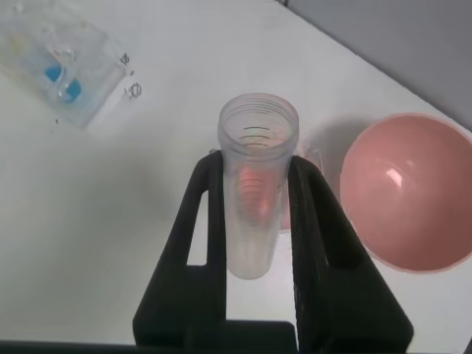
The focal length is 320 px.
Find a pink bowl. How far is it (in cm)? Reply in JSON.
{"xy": [418, 185], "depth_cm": 34.8}
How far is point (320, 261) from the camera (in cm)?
8.1
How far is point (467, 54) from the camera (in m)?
0.30
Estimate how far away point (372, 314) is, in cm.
6.7
